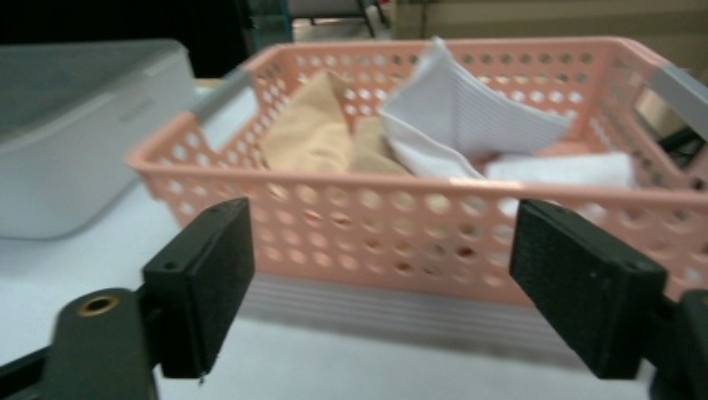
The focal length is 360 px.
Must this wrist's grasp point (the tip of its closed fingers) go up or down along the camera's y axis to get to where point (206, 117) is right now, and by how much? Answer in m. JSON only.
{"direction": "up", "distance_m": 0.062}

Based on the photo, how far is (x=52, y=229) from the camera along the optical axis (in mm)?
260

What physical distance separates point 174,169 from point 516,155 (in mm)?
223

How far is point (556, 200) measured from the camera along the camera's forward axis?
0.140 meters

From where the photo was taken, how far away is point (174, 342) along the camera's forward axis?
0.220ft

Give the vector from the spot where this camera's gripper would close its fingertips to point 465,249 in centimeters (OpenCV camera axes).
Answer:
(4.4, 1.7, 6.0)

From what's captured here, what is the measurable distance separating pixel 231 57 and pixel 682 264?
5.266 ft

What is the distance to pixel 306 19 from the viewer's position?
3375 millimetres

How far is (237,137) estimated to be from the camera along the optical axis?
0.277m

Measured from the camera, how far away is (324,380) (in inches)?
6.68

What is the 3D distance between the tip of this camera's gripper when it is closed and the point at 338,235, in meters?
0.075

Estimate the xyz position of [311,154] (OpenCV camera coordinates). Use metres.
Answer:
(-0.032, -0.035, 0.278)

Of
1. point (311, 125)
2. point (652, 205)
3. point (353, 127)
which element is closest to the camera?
point (652, 205)

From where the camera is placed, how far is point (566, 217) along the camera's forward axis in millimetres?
83

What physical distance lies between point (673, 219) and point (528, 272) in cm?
8.9

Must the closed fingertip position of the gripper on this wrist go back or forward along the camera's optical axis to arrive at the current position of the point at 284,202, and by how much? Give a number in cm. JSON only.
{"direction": "forward", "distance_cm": 6.5}

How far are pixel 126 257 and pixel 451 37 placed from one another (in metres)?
1.451

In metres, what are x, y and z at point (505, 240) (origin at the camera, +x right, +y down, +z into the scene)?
(0.068, 0.018, 0.162)

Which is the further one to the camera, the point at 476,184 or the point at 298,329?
the point at 298,329

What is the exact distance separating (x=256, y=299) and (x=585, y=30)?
158.7 centimetres

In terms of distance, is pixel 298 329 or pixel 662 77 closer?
pixel 298 329

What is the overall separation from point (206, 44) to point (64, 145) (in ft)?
4.385

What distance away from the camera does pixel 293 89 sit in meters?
0.351

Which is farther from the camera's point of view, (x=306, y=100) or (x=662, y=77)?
(x=306, y=100)

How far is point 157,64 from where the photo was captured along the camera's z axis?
13.52 inches

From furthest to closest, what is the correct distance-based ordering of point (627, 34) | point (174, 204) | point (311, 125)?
point (627, 34) → point (311, 125) → point (174, 204)

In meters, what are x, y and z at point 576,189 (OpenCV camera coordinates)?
(0.084, -0.004, 0.136)
